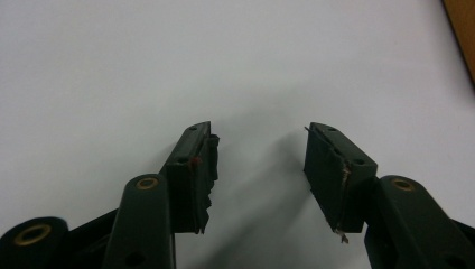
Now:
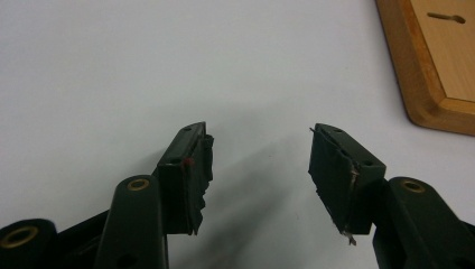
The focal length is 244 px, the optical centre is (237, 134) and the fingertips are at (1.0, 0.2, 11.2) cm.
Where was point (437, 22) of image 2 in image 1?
out of view
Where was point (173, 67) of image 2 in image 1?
[189, 55]
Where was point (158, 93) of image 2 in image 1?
[173, 83]
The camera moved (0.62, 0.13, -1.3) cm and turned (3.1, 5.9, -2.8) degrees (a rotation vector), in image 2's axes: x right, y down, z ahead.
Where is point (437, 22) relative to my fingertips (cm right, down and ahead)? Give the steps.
In image 1: out of view, so can't triangulate
Depth ≈ 16.6 cm
Right of the camera = (x − centre x) × depth / focal length = (437 − 237) × 16.6 / 244 = 13.6 cm
Down from the camera = (y − centre y) × depth / focal length = (22 − 134) × 16.6 / 244 = -7.6 cm
From the fingertips = (right, down, depth) − fingertips = (13.6, -7.6, 16.6) − (1.0, 0.2, 11.2) = (12.6, -7.8, 5.4) cm
Is that point where the fingertips would close? no
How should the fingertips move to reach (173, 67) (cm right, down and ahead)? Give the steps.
In image 1: (189, 55)
Lens distortion: small
Corrected for the turn = (189, 55) rotated by (-3.1, -5.9, 2.8) degrees = (167, 65)
Shift in x = 167 − 173 = -6 px, too small to triangulate
Depth ≈ 15.3 cm
Right of the camera = (x − centre x) × depth / focal length = (173 − 237) × 15.3 / 244 = -4.0 cm
Down from the camera = (y − centre y) × depth / focal length = (67 − 134) × 15.3 / 244 = -4.2 cm
From the fingertips = (right, down, depth) − fingertips = (-4.0, -4.2, 15.3) − (1.0, 0.2, 11.2) = (-5.0, -4.4, 4.1) cm
Is that point where the fingertips would close? no
